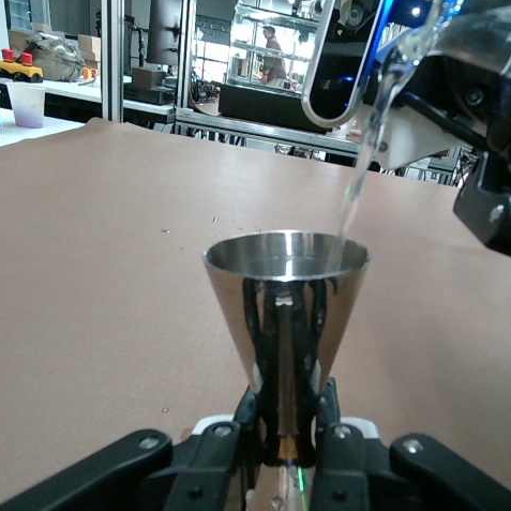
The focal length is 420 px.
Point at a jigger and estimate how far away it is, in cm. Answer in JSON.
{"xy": [287, 306], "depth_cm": 10.0}
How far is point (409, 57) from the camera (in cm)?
19.6
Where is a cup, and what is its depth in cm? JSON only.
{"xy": [28, 95], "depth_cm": 93.3}
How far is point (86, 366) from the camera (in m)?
0.288
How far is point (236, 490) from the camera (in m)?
0.102
